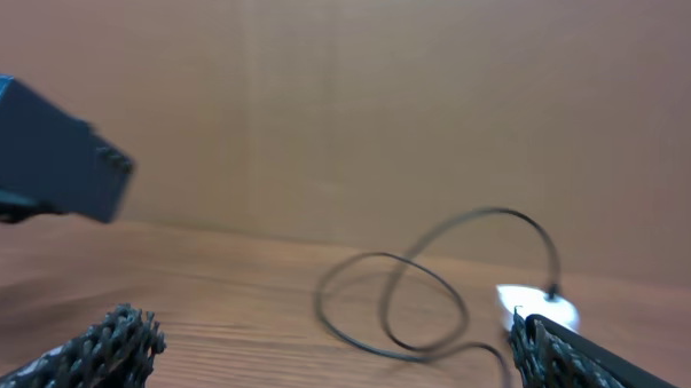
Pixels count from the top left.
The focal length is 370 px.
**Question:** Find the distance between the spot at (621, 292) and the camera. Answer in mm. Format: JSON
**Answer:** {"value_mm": 532}

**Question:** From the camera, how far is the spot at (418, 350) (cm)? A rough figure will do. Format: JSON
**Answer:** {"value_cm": 41}

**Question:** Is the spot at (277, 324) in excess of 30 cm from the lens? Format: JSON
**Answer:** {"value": true}

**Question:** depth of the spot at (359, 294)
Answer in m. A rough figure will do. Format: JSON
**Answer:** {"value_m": 0.52}

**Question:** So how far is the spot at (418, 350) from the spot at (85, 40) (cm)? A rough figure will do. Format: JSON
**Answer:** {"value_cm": 77}

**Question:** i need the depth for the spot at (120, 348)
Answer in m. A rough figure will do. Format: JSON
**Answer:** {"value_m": 0.08}

